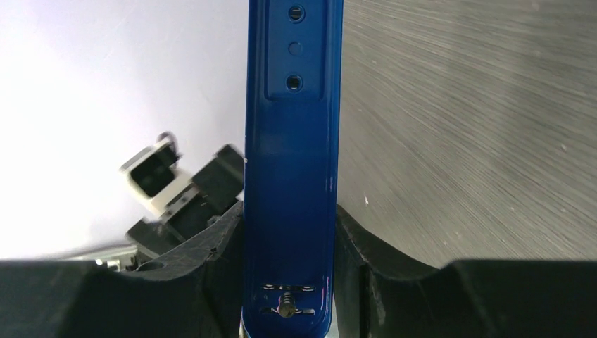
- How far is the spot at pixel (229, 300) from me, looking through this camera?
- roughly 0.104 m
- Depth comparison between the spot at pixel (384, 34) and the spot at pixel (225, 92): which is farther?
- the spot at pixel (225, 92)
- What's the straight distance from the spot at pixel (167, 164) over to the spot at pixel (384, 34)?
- roughly 0.274 m
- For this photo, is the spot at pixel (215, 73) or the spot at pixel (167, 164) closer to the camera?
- the spot at pixel (167, 164)
